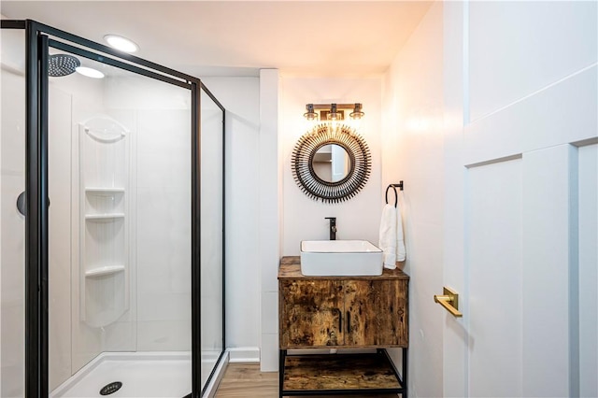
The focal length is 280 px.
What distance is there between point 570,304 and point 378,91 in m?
1.99

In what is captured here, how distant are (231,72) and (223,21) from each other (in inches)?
25.4

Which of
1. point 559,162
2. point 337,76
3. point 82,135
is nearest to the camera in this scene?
point 559,162

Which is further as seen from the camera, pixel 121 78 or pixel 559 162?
pixel 121 78

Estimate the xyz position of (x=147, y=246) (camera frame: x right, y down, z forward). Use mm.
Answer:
(-883, 275, 1606)

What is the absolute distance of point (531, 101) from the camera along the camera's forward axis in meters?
0.53

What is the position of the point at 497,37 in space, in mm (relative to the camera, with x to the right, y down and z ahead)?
(460, -373, 640)

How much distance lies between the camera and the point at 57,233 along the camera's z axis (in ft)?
3.89

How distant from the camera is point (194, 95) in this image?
5.37ft

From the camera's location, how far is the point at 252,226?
86.5 inches

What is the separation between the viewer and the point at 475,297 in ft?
2.37

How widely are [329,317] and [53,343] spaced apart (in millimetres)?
1284

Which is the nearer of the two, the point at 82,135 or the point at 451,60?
the point at 451,60

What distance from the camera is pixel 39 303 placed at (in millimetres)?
1071

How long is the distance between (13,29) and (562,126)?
171 centimetres

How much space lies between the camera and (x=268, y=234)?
1.99m

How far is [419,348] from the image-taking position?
1.47 meters

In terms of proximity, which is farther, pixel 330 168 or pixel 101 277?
pixel 330 168

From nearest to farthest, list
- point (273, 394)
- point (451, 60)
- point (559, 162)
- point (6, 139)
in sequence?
point (559, 162) < point (451, 60) < point (6, 139) < point (273, 394)

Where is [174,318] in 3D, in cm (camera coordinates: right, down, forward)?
(-76, 73, 169)

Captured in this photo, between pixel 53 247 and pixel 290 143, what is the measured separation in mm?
1522

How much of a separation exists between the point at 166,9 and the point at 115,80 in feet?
1.42

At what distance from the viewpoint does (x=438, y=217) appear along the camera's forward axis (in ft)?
4.10
